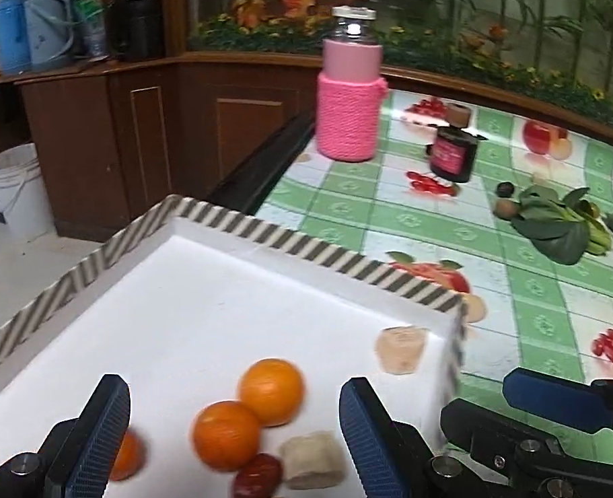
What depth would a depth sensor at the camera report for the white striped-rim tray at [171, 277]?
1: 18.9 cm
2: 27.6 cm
2
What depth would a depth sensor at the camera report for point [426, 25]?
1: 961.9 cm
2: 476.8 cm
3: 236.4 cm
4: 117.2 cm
4
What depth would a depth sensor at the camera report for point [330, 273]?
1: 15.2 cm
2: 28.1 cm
2
